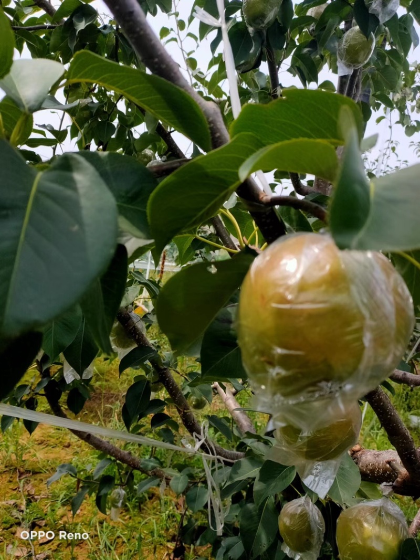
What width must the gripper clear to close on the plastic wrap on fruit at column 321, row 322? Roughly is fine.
Approx. 10 cm

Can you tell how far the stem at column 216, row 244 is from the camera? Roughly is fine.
Approx. 44 cm

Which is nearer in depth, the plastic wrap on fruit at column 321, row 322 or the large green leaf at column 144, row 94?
The plastic wrap on fruit

